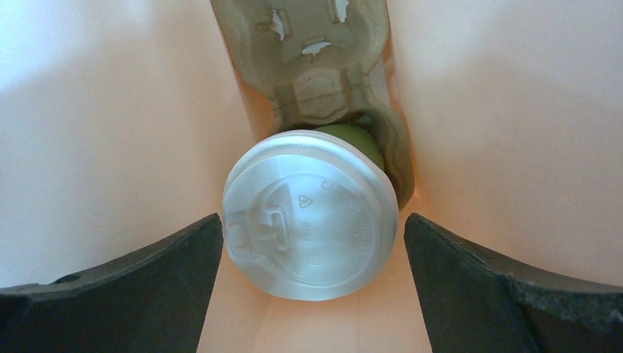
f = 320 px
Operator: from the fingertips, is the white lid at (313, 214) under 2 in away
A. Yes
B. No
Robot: A
